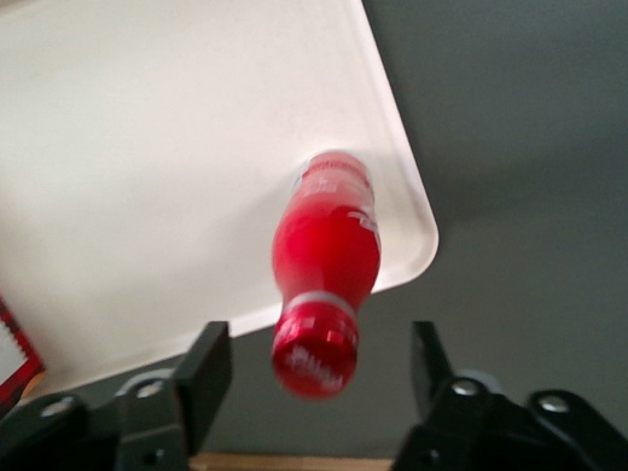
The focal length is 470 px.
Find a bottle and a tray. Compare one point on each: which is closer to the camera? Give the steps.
Bottle: at (324, 267), depth: about 18.3 cm
Tray: at (169, 133), depth: about 30.9 cm
Compare the depths: 18.3 < 30.9
Closer to the camera: bottle
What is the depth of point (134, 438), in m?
0.08
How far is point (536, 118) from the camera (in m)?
0.31
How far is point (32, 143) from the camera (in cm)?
31.0
